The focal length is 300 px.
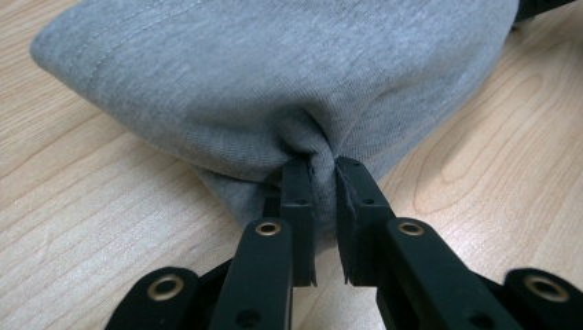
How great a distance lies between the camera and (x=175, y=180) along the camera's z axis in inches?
4.87

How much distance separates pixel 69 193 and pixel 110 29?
7.1cm

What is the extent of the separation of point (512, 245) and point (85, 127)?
19.1cm

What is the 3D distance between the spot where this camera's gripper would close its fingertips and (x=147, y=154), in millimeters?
73

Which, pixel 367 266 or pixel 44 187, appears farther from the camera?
pixel 44 187

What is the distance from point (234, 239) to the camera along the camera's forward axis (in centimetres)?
11.3

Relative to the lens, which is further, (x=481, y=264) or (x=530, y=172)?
(x=530, y=172)

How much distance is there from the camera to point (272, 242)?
6.5cm

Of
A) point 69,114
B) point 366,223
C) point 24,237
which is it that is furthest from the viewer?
point 69,114

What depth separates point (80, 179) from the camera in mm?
119

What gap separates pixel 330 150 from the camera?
9.7 cm

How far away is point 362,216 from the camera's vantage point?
0.074m

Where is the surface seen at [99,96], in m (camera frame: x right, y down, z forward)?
(-0.052, -0.019, 0.081)

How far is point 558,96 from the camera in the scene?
170mm

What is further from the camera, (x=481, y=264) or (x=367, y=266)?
(x=481, y=264)

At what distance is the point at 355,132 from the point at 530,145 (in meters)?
0.112

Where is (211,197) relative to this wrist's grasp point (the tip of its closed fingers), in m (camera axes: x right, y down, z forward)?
(-0.043, 0.006, 0.009)

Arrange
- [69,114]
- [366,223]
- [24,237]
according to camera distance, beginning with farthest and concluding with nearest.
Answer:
1. [69,114]
2. [24,237]
3. [366,223]

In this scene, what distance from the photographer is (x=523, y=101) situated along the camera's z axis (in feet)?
0.542

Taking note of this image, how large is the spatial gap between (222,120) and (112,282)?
0.074 m

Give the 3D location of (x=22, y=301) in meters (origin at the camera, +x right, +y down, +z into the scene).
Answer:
(-0.090, 0.046, 0.100)

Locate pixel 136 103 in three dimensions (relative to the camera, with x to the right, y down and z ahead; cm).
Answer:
(-4.1, -1.6, 7.9)

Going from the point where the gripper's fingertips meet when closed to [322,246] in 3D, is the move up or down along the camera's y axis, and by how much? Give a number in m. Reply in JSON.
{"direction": "down", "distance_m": 0.019}

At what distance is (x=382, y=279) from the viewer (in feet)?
0.238

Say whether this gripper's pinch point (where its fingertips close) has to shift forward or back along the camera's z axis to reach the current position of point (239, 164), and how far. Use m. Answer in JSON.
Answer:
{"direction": "back", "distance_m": 0.024}

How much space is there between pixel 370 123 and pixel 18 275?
0.133 m

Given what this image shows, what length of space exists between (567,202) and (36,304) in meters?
0.221
